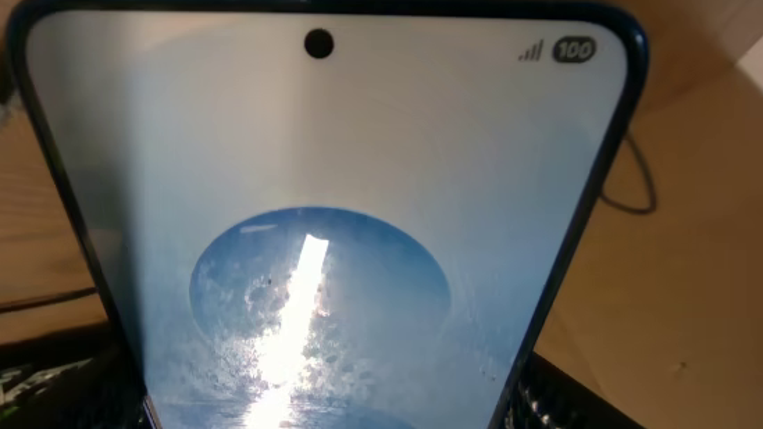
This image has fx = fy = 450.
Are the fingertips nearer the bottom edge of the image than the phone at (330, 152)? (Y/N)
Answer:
Y
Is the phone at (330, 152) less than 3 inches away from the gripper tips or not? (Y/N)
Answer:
Y
